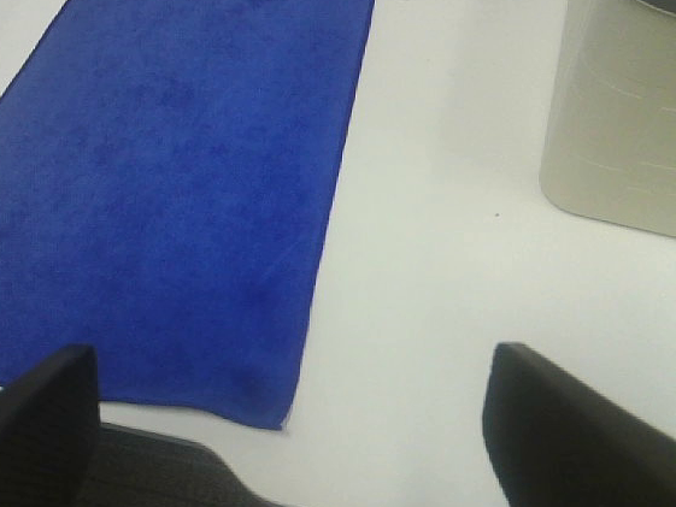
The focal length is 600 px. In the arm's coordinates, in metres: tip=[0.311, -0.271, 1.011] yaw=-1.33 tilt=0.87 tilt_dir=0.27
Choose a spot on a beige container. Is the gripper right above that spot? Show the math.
Beige container: pixel (610, 143)
Going straight down, the gripper lands at: (298, 506)
Gap right in the image ≈ 0.215 m
Gap up in the image ≈ 0.216 m
Image right, in the arm's axes = (cos(yaw), sin(yaw)) = (cos(-1.33), sin(-1.33)) = (0.238, -0.971)
Image up, in the arm's axes = (-sin(yaw), cos(yaw)) = (0.971, 0.238)
Move = gap right × image right + gap up × image up = 0.215 × (0.238, -0.971) + 0.216 × (0.971, 0.238) = (0.261, -0.157) m
New position = tip + move = (0.311, -0.271) + (0.261, -0.157) = (0.572, -0.428) m
Distance to move = √(0.261² + (-0.157)²) = 0.305 m
Lined up (within 0.02 m)? 0.305 ≥ 0.02, so no
